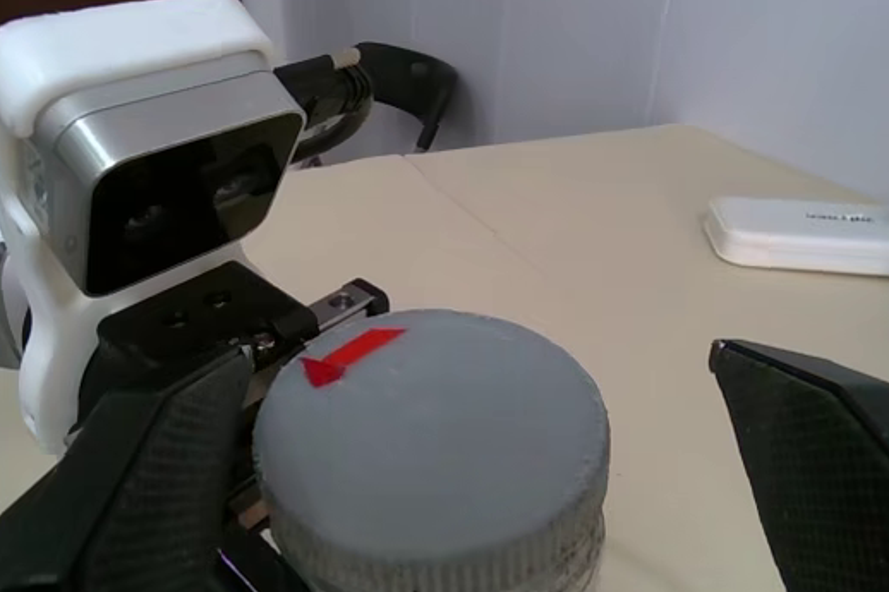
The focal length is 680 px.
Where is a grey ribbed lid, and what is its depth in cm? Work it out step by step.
Position in the image: (438, 476)
Endpoints: (256, 456), (606, 456)
Apparent size = 606 - 256 = 350 px
True size ≈ 4.7 cm
Distance from the camera = focal length * true size / apparent size = 680 * 4.7 / 350 = 9.1 cm
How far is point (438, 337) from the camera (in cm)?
10.8
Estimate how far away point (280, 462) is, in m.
0.09
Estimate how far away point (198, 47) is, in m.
0.11
